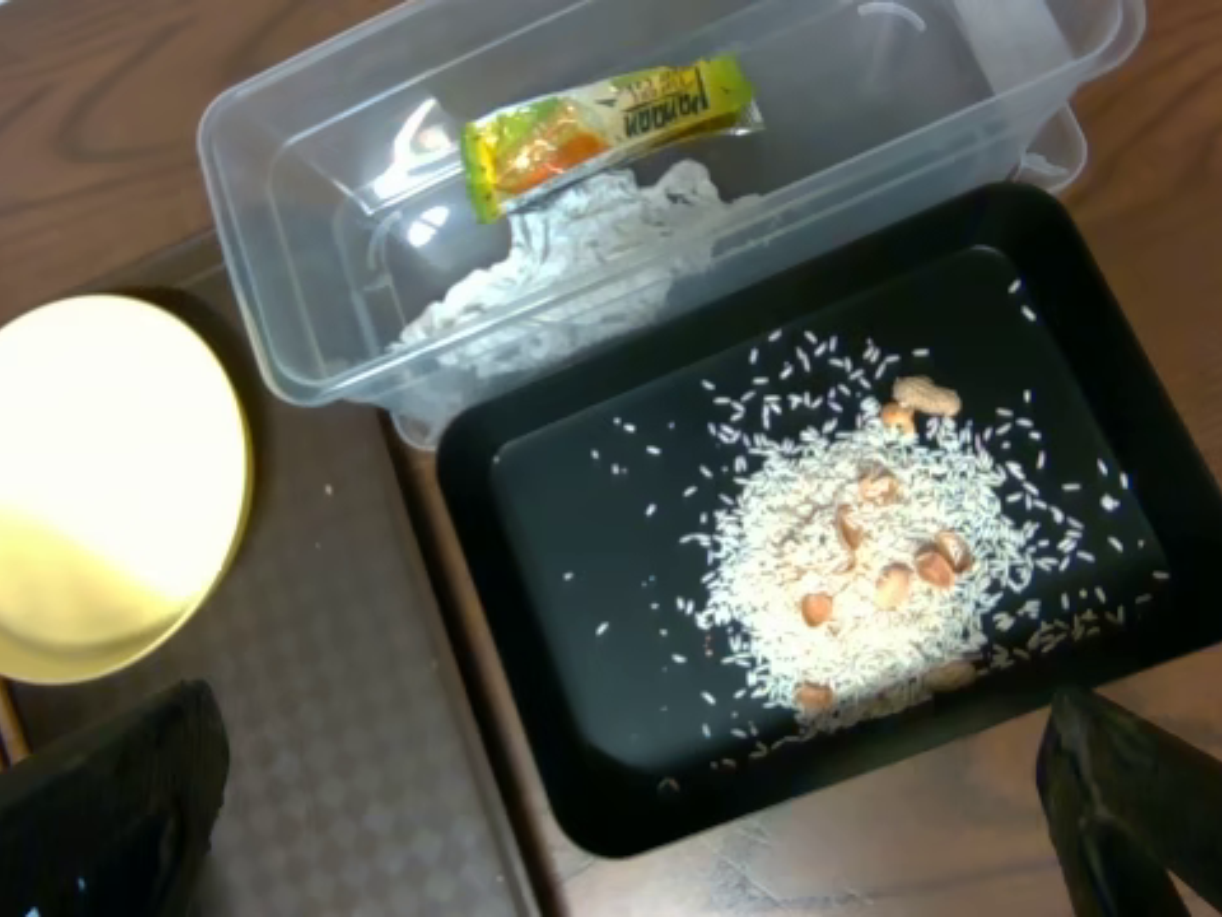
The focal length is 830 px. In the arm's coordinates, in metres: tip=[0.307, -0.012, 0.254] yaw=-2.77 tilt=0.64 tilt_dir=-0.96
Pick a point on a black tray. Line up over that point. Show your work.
Black tray: pixel (971, 284)
Spot straight below the gripper: (731, 652)
Gap right in the picture ~ 0.106 m
Gap up in the picture ~ 0.157 m
Picture right, in the arm's axes = (cos(yaw), sin(yaw)) = (cos(-2.77), sin(-2.77)) = (-0.932, -0.363)
Picture up, in the arm's axes = (-sin(yaw), cos(yaw)) = (0.363, -0.932)
Move = gap right * picture right + gap up * picture up = 0.106 * (-0.932, -0.363) + 0.157 * (0.363, -0.932) = (-0.042, -0.185) m
New position = tip + move = (0.307, -0.012) + (-0.042, -0.185) = (0.265, -0.197) m
Length of the move = sqrt((-0.042)**2 + (-0.185)**2) = 0.190 m
Lined up to begin with (within 0.02 m)? 0.190 >= 0.02, so no
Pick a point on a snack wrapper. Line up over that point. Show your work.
Snack wrapper: pixel (546, 141)
Spot straight below the gripper: (731, 652)
Gap right in the picture ~ -0.076 m
Gap up in the picture ~ 0.221 m
Picture right, in the arm's axes = (cos(yaw), sin(yaw)) = (cos(-2.77), sin(-2.77)) = (-0.932, -0.363)
Picture up, in the arm's axes = (-sin(yaw), cos(yaw)) = (0.363, -0.932)
Move = gap right * picture right + gap up * picture up = -0.076 * (-0.932, -0.363) + 0.221 * (0.363, -0.932) = (0.151, -0.178) m
New position = tip + move = (0.307, -0.012) + (0.151, -0.178) = (0.458, -0.190) m
Length of the move = sqrt(0.151**2 + (-0.178)**2) = 0.233 m
Lined up to begin with (within 0.02 m)? 0.233 >= 0.02, so no
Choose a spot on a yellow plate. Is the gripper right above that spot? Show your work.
Yellow plate: pixel (77, 497)
Spot straight below the gripper: (731, 652)
Gap right in the picture ~ -0.324 m
Gap up in the picture ~ 0.069 m
Picture right, in the arm's axes = (cos(yaw), sin(yaw)) = (cos(-2.77), sin(-2.77)) = (-0.932, -0.363)
Picture up, in the arm's axes = (-sin(yaw), cos(yaw)) = (0.363, -0.932)
Move = gap right * picture right + gap up * picture up = -0.324 * (-0.932, -0.363) + 0.069 * (0.363, -0.932) = (0.327, 0.053) m
New position = tip + move = (0.307, -0.012) + (0.327, 0.053) = (0.634, 0.041) m
Length of the move = sqrt(0.327**2 + 0.053**2) = 0.331 m
Lined up (within 0.02 m)? 0.331 >= 0.02, so no
